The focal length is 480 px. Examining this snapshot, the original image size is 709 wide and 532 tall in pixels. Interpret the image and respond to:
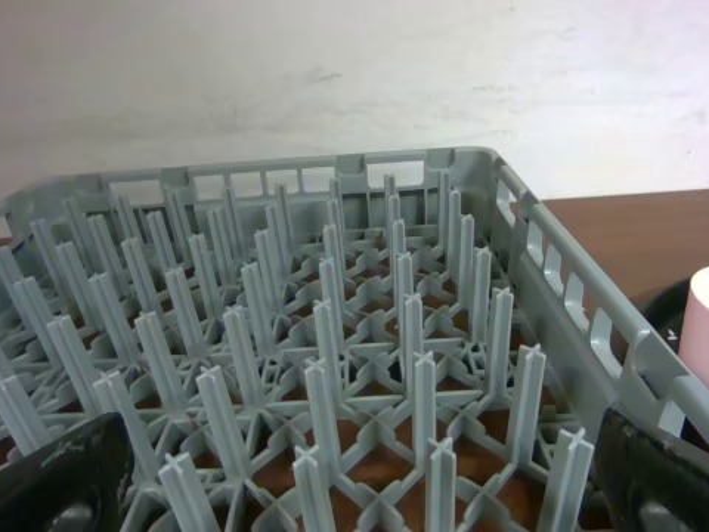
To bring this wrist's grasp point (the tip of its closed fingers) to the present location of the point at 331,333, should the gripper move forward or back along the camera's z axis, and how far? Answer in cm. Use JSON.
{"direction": "forward", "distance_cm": 20.3}

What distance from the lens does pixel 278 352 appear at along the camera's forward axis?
36.4 cm

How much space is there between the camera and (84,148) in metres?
0.595

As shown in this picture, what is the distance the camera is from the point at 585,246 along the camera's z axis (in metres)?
0.507

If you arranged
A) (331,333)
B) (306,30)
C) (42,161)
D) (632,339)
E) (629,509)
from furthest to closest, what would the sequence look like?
(42,161) > (306,30) > (331,333) > (632,339) > (629,509)

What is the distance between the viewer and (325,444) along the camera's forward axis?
0.258m

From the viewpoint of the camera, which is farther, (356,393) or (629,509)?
(356,393)

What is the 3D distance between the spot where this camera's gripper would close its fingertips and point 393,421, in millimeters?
216

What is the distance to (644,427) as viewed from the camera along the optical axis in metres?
0.080

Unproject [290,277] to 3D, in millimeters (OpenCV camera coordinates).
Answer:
(-62, 11, 468)

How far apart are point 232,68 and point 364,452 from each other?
0.451 meters

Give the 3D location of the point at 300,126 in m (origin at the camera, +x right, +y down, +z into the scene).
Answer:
(-0.065, -0.168, 0.579)

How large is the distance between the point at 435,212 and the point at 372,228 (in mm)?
71

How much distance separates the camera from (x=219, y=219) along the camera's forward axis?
19.49 inches

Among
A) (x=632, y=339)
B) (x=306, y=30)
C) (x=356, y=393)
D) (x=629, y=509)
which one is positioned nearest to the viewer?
(x=629, y=509)

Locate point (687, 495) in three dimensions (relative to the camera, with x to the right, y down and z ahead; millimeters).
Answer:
(49, 34, 68)

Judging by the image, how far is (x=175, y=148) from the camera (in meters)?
0.594

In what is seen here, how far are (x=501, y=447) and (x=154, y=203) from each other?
1.458 ft

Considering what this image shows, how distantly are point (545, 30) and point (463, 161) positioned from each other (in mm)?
182

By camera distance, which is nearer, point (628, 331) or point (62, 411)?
point (628, 331)

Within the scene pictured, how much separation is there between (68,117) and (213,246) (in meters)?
0.267

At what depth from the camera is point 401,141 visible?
58.7 centimetres

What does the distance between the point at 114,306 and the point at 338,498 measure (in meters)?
0.216

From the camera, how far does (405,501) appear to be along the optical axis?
0.254 meters

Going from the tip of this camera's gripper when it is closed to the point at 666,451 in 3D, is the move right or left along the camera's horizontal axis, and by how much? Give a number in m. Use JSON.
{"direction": "right", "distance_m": 0.047}

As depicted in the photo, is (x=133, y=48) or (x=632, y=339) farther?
(x=133, y=48)

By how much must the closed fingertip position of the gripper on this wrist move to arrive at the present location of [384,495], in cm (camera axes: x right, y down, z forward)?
(1.5, 8.8, 15.8)
